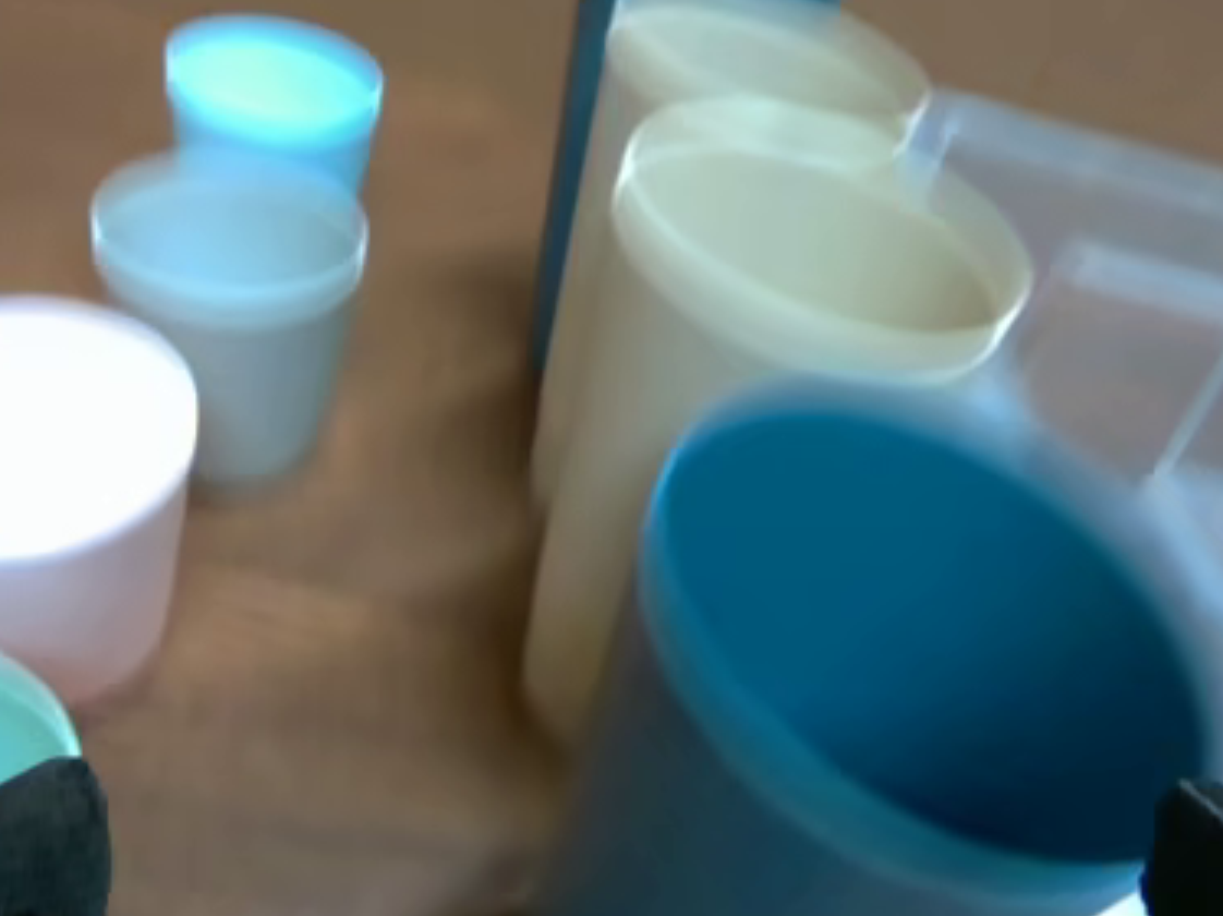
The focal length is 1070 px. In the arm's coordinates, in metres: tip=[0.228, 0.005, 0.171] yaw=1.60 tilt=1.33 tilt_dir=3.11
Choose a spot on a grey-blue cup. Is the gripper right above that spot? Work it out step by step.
Grey-blue cup: pixel (904, 714)
Where the gripper would land: below the image
Offset right in the image ≈ 0.078 m
Offset up in the image ≈ 0.078 m
Image right, in the arm's axes = (cos(yaw), sin(yaw)) = (cos(1.60), sin(1.60)) = (-0.029, 1.000)
Image up, in the arm's axes = (-sin(yaw), cos(yaw)) = (-1.000, -0.029)
Move = offset right × image right + offset up × image up = 0.078 × (-0.029, 1.000) + 0.078 × (-1.000, -0.029) = (-0.080, 0.076) m
Target = tip + move = (0.228, 0.005) + (-0.080, 0.076) = (0.148, 0.081) m
Distance to move = √((-0.080)² + 0.076²) = 0.110 m
Lined up (within 0.02 m)? 0.110 ≥ 0.02, so no
